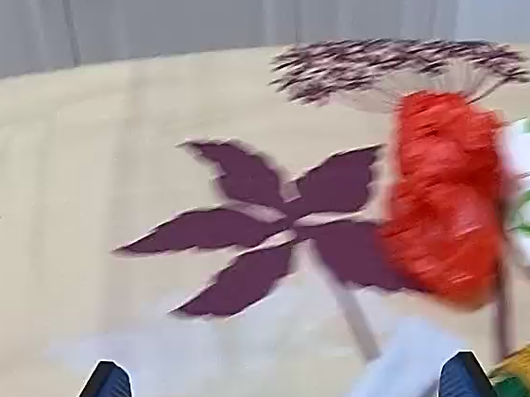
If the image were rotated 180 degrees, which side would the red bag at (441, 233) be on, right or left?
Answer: Left.
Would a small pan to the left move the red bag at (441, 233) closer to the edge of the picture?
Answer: Yes.
